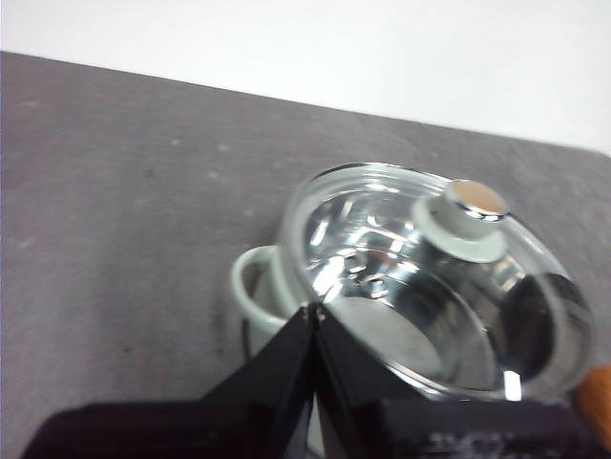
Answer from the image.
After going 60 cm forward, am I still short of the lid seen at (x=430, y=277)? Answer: No
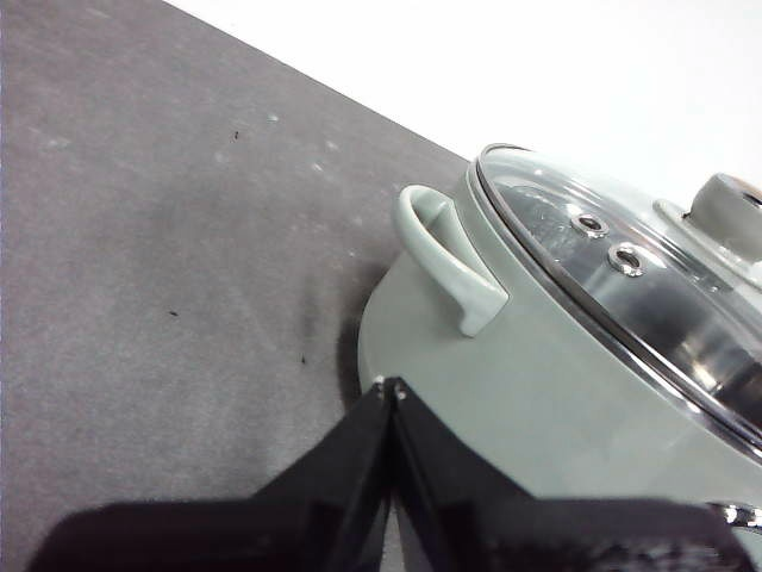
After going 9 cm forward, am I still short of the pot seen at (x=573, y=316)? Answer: No
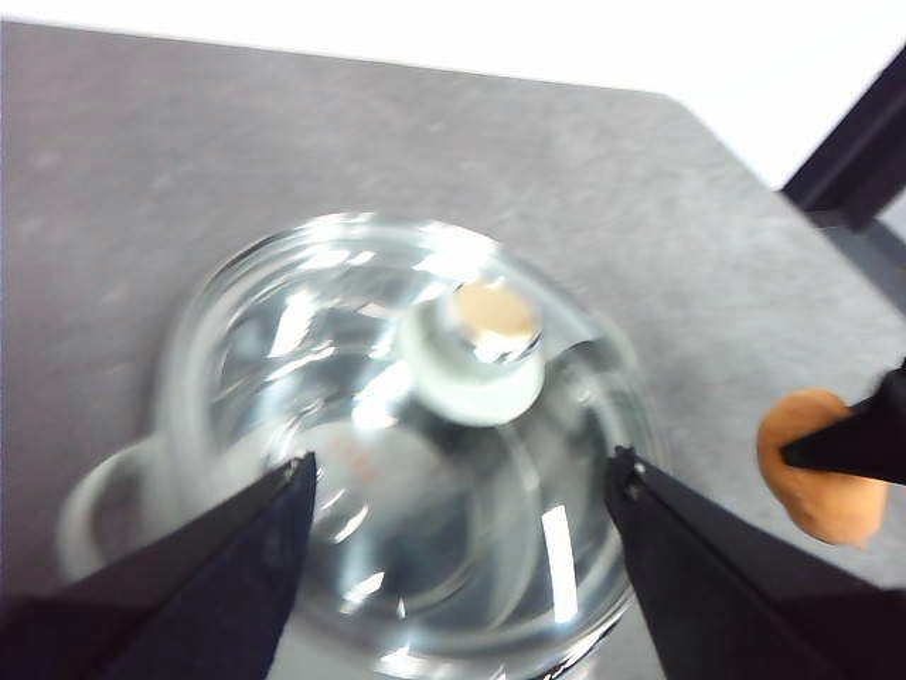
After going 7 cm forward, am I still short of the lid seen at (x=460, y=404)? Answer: Yes
